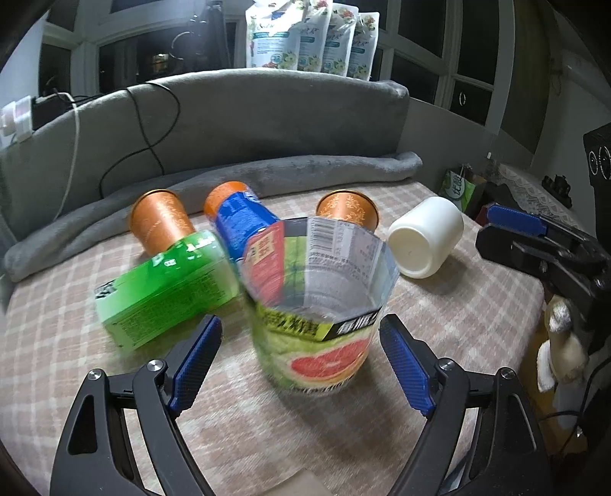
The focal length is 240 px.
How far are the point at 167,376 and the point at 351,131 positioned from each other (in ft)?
1.52

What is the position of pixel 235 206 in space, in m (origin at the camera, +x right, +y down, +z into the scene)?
(-0.064, -0.045, 0.220)

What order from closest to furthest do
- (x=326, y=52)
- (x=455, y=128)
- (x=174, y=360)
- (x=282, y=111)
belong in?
(x=174, y=360) < (x=282, y=111) < (x=326, y=52) < (x=455, y=128)

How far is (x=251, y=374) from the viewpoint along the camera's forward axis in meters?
0.16

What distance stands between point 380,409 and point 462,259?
0.802 feet

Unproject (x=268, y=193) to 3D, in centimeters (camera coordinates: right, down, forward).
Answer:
(-5.1, -9.3, 35.1)

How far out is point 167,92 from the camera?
22.1 cm

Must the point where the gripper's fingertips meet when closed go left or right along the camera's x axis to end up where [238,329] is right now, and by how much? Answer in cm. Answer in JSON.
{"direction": "left", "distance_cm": 5.4}

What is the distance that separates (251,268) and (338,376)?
81 mm

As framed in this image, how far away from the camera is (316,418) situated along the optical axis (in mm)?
136

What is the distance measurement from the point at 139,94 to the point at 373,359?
1.336 ft

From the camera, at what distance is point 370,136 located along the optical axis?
1.416 ft

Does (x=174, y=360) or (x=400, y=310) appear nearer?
(x=174, y=360)

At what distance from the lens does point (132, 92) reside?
195 millimetres

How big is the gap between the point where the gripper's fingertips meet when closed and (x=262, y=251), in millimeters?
43

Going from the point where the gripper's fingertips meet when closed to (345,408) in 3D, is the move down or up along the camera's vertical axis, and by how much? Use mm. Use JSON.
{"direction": "down", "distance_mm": 78}

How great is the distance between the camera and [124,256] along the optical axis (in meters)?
0.24

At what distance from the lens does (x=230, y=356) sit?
0.17m

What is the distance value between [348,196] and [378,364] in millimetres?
166

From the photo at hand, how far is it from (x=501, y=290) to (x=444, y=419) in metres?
0.31

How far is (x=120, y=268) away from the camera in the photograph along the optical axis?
0.725 feet

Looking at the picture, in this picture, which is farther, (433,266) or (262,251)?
(433,266)

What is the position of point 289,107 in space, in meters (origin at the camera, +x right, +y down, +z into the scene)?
(-0.019, -0.234, 0.324)

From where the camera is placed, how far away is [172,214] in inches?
8.36

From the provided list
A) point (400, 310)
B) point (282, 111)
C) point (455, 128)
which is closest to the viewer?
point (400, 310)

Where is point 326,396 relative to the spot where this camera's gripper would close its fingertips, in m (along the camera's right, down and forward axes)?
(0.019, 0.071, 0.020)
